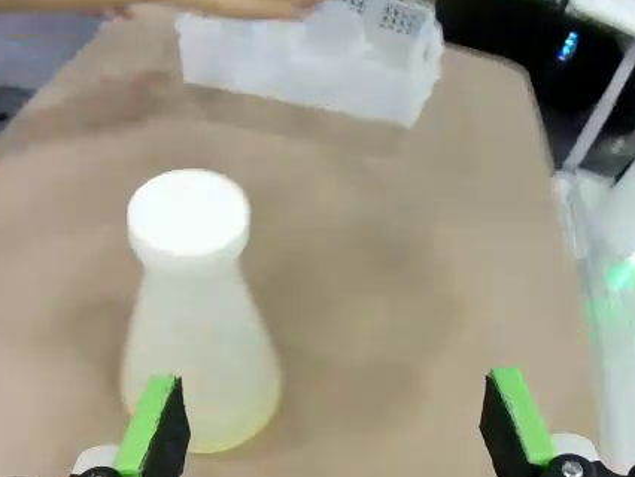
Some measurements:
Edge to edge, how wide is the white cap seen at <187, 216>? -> ~5.1 cm.
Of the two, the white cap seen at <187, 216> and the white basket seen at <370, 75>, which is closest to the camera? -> The white cap.
